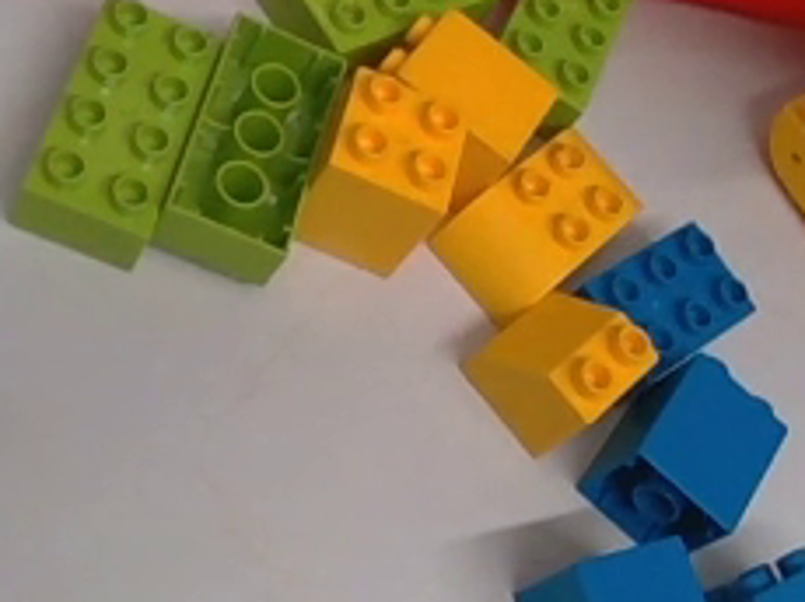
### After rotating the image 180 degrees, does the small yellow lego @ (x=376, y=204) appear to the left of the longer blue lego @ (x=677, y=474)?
no

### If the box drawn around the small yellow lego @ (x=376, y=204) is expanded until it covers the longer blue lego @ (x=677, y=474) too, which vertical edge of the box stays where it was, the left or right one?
left

